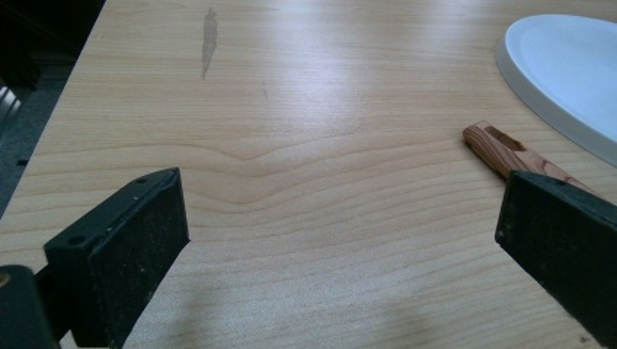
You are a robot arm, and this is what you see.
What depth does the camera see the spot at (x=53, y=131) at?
14.8 cm
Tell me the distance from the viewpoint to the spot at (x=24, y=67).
115.3 cm
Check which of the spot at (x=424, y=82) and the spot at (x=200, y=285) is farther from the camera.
The spot at (x=424, y=82)
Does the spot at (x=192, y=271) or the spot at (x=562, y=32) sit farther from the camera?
The spot at (x=562, y=32)
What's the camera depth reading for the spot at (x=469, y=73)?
22.5 cm
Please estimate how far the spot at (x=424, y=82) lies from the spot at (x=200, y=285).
18.2 cm
